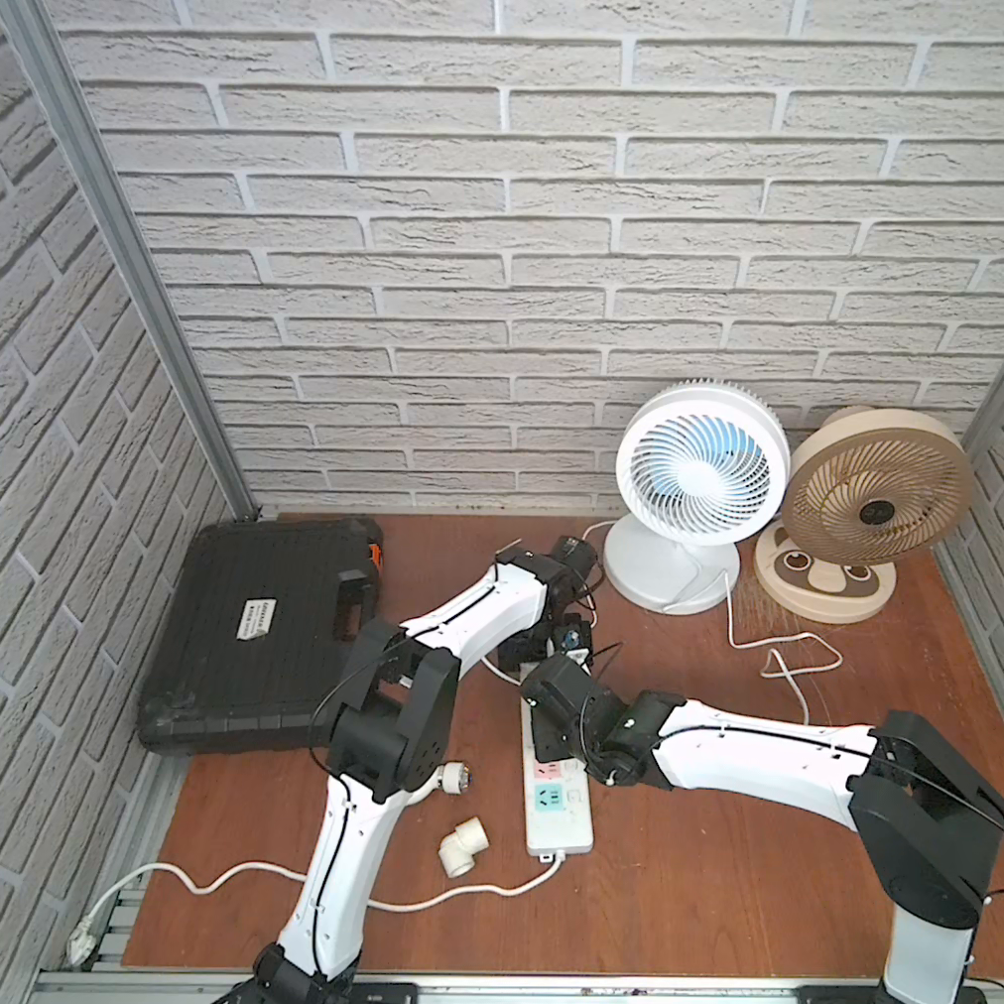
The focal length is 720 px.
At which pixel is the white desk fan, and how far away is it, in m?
(700, 464), 0.908 m
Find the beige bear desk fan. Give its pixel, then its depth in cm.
(868, 493), 92.3 cm
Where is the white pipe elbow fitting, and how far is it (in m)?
(459, 850), 0.845 m
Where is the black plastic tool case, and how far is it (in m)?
(265, 626), 0.985 m
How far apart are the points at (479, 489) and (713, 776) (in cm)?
76.3
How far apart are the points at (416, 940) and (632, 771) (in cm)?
37.1
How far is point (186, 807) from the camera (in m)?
0.91
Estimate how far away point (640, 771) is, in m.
0.64
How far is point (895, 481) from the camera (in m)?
0.91
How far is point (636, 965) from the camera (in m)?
0.80
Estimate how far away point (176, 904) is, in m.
0.84
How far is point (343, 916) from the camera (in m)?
0.64
